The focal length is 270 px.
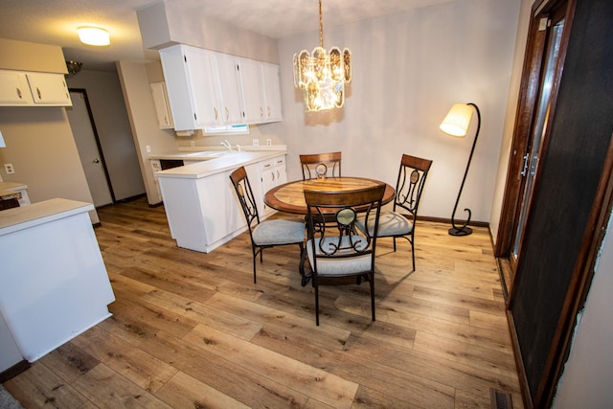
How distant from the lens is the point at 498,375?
1505 millimetres

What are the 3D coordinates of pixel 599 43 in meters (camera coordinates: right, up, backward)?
(1.14, 0.63, -1.05)

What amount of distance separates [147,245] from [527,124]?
165 inches

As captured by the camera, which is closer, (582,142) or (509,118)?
(582,142)

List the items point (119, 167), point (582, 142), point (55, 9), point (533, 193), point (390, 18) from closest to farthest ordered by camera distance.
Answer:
point (582, 142) → point (533, 193) → point (55, 9) → point (390, 18) → point (119, 167)

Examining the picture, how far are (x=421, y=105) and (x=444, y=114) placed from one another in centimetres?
28

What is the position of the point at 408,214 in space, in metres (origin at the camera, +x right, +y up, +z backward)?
(1.44, -0.14, -3.83)

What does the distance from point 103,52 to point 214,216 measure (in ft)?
9.63

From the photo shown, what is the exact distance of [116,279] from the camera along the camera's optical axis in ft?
8.92

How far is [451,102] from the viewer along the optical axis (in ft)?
10.2

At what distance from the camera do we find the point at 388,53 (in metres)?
3.28

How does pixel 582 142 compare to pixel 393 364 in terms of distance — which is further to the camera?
pixel 393 364

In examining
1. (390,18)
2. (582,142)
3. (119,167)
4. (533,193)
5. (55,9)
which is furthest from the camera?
(119,167)

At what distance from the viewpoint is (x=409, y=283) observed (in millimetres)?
2355

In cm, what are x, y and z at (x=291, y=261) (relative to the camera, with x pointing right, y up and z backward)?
(-16, -61, -285)

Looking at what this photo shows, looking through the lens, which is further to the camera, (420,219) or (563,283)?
(420,219)

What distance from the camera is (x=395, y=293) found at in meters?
2.23

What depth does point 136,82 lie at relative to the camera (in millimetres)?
4551

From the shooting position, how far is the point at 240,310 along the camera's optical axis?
2.16 metres

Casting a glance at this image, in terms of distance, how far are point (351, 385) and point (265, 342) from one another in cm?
63

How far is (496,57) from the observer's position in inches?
111

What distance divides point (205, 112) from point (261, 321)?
7.66 ft

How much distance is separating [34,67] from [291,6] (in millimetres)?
3190
